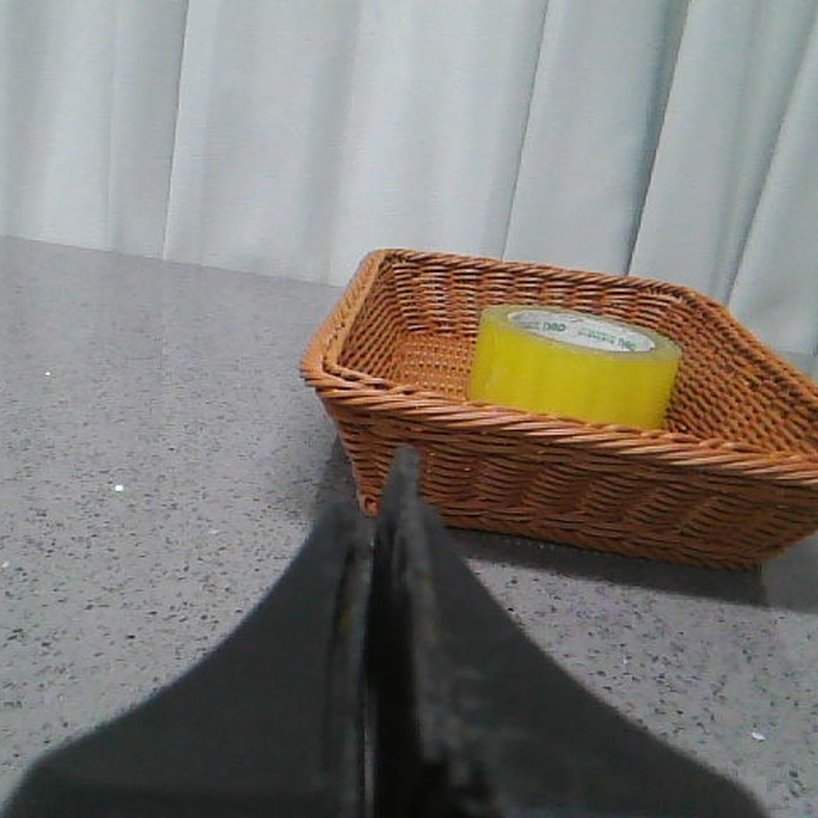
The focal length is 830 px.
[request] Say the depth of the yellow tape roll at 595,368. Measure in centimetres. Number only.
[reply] 41.9
